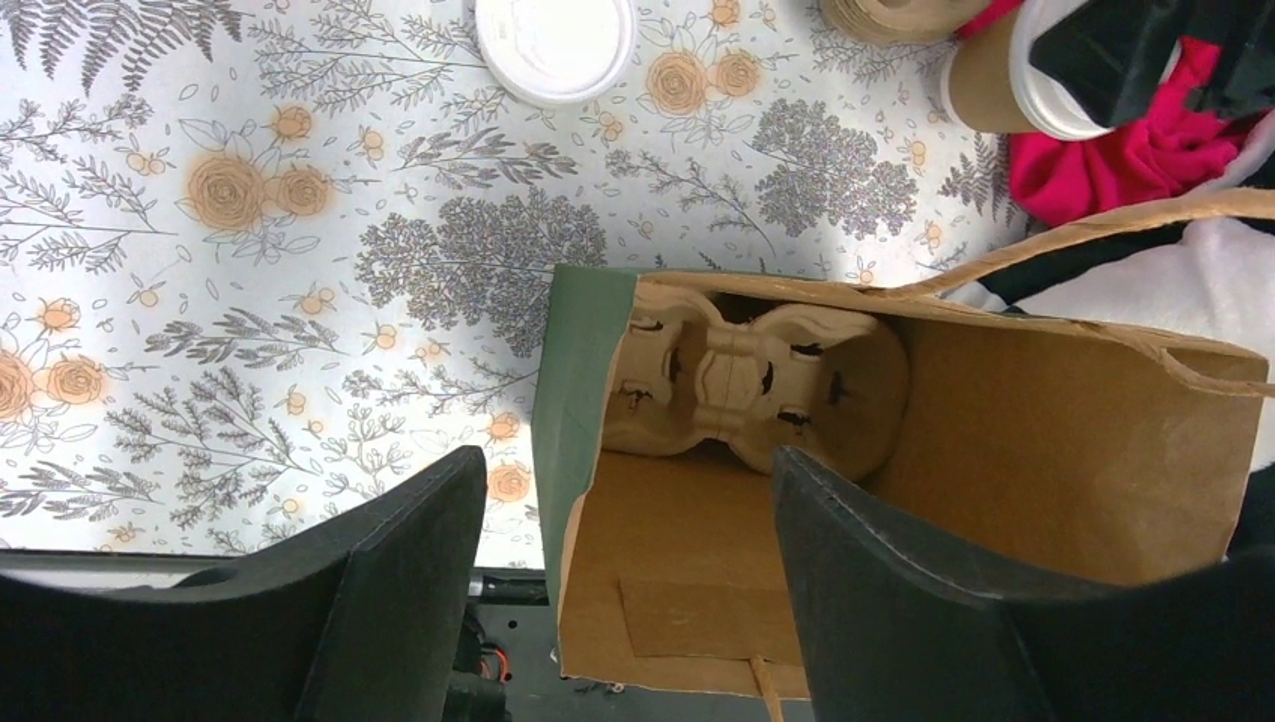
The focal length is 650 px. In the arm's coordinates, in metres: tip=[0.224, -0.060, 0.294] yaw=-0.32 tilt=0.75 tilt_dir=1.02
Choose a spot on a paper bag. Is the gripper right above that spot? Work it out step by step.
Paper bag: at (1039, 453)
Spot straight below the gripper: (545, 332)
Offset right in the picture ≈ 0.196 m
Offset up in the picture ≈ -0.036 m
Picture right, in the arm's axes = (cos(yaw), sin(yaw)) = (cos(-0.32), sin(-0.32)) = (0.949, -0.315)
Picture up, in the arm's axes = (-sin(yaw), cos(yaw)) = (0.315, 0.949)
Move = offset right × picture right + offset up × picture up = 0.196 × (0.949, -0.315) + (-0.036) × (0.315, 0.949) = (0.175, -0.096) m
Goal = tip + move = (0.224, -0.060) + (0.175, -0.096) = (0.399, -0.156) m
Distance to move = √(0.175² + (-0.096)²) = 0.200 m
Lined up (within 0.02 m)? 0.200 ≥ 0.02, so no
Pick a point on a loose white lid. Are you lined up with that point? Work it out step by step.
Loose white lid: at (558, 45)
Spot straight below the gripper: (545, 332)
Offset right in the picture ≈ 0.008 m
Offset up in the picture ≈ 0.169 m
Picture right, in the arm's axes = (cos(yaw), sin(yaw)) = (cos(-0.32), sin(-0.32)) = (0.949, -0.315)
Picture up, in the arm's axes = (-sin(yaw), cos(yaw)) = (0.315, 0.949)
Move = offset right × picture right + offset up × picture up = 0.008 × (0.949, -0.315) + 0.169 × (0.315, 0.949) = (0.061, 0.158) m
Goal = tip + move = (0.224, -0.060) + (0.061, 0.158) = (0.285, 0.098) m
Distance to move = √(0.061² + 0.158²) = 0.169 m
Lined up (within 0.02 m)? 0.169 ≥ 0.02, so no
